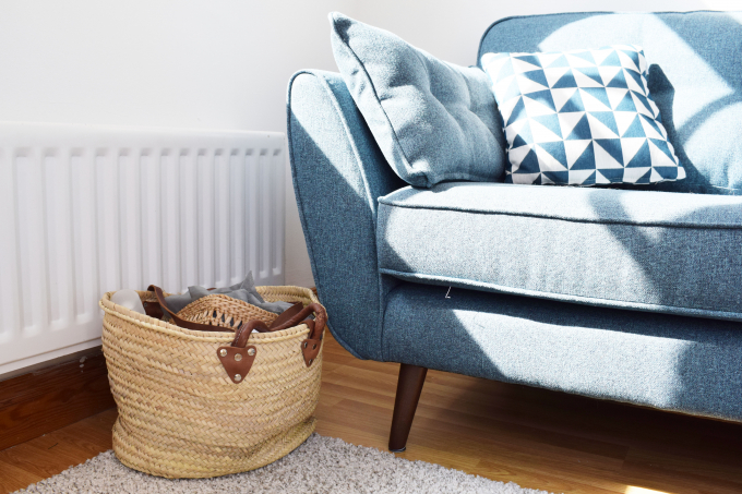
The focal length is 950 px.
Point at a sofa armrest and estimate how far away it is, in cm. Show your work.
Location: (339, 204)
Opposite edges: (318, 71), (363, 357)
Size in the image = sqrt((363 - 318)^2 + (357 - 71)^2) = 290 px
True size: about 56.4 cm
Distance = focal length * true size / size in the image = 950 * 56.4 / 290 = 184.8 cm
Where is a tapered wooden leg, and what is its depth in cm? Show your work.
Location: (406, 405)
Opposite edges: (395, 452), (414, 365)
Size in the image = sqrt((414 - 395)^2 + (452 - 365)^2) = 89 px
True size: about 17.1 cm
Distance = focal length * true size / size in the image = 950 * 17.1 / 89 = 182.5 cm
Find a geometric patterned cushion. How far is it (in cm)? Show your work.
Location: (579, 117)
Opposite edges: (481, 62), (684, 171)
Size in the image = sqrt((684 - 481)^2 + (171 - 62)^2) = 230 px
True size: about 50.7 cm
Distance = focal length * true size / size in the image = 950 * 50.7 / 230 = 209.4 cm
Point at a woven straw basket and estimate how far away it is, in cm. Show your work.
Location: (203, 389)
Opposite edges: (116, 400), (321, 368)
Size in the image = sqrt((321 - 116)^2 + (400 - 368)^2) = 207 px
True size: about 37.8 cm
Distance = focal length * true size / size in the image = 950 * 37.8 / 207 = 173.5 cm
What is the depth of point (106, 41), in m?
1.980
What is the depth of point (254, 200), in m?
2.318
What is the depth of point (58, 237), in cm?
183.9
